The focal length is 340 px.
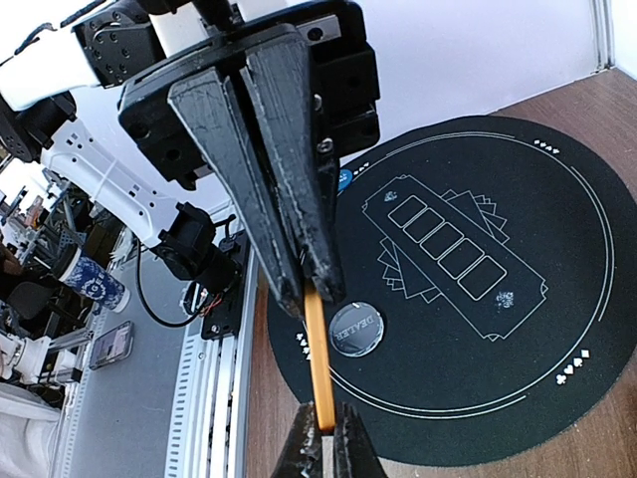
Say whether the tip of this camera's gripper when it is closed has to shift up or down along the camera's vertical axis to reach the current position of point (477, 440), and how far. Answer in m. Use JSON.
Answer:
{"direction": "down", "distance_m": 0.120}

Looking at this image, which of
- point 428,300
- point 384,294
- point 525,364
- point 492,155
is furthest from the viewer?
point 492,155

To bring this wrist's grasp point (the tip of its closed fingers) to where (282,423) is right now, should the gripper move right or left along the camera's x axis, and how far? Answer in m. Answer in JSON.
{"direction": "left", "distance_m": 0.047}

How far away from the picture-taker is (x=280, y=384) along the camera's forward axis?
36.8 centimetres

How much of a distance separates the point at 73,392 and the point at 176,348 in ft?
1.284

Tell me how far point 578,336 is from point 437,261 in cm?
17.5

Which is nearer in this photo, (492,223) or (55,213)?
(492,223)

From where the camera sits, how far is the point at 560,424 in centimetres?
20.2

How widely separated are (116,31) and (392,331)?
35.1 cm

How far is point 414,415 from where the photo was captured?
27.5 centimetres

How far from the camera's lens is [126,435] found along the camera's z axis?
0.419 m

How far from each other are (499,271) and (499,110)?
0.294 metres

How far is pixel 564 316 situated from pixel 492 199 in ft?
0.555

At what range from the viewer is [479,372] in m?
0.269

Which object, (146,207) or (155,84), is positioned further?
(146,207)

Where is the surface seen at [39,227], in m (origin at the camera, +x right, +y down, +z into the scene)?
(-2.709, -0.082, 2.438)

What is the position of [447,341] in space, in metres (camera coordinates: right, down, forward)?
(0.121, 0.102, 0.304)

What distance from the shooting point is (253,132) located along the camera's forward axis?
0.311 feet

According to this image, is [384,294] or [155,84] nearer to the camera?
[155,84]

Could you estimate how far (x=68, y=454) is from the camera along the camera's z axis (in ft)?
1.498

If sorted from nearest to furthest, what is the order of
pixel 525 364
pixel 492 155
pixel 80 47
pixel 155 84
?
pixel 155 84, pixel 80 47, pixel 525 364, pixel 492 155

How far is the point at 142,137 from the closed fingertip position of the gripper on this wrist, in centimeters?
11.5

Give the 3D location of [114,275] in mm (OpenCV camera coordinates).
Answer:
(-551, 104, 776)

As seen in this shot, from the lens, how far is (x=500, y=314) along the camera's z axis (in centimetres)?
29.2

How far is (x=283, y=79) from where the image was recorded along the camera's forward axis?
9.1 centimetres

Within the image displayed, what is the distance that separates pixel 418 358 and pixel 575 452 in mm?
178

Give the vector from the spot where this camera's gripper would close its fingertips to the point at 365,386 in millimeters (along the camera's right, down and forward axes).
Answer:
(41, 97, 225)
